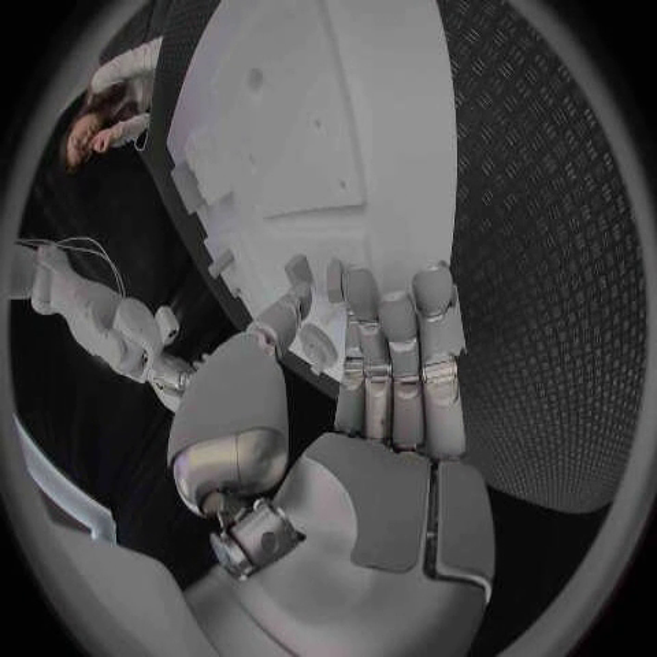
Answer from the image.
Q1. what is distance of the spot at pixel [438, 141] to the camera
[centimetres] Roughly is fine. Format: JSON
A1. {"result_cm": 6}

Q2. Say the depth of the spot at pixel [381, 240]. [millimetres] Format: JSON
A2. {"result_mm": 110}

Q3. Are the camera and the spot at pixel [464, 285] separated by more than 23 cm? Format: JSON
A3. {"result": false}

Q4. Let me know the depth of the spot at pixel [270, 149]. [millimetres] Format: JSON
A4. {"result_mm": 103}

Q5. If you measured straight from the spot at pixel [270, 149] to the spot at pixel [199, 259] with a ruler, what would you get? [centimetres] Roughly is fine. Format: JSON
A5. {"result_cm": 50}

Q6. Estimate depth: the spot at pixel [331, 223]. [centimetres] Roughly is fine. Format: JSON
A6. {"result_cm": 12}

